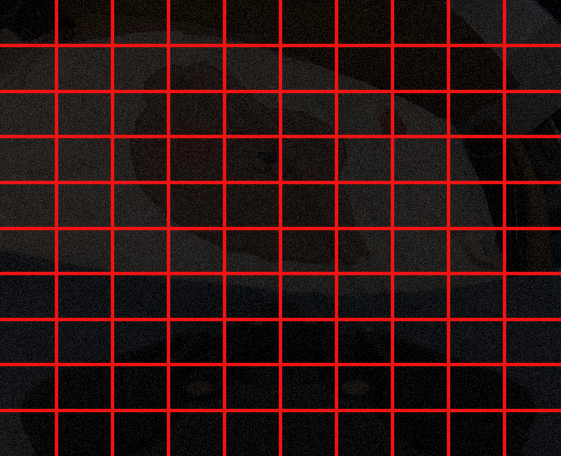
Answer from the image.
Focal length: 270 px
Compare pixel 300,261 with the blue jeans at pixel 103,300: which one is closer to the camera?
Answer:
blue jeans at pixel 103,300
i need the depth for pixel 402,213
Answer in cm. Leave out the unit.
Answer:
24.2
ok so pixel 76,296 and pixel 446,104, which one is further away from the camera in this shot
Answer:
pixel 446,104
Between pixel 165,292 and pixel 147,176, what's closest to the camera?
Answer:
pixel 165,292
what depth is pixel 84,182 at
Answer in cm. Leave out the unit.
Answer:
13.8
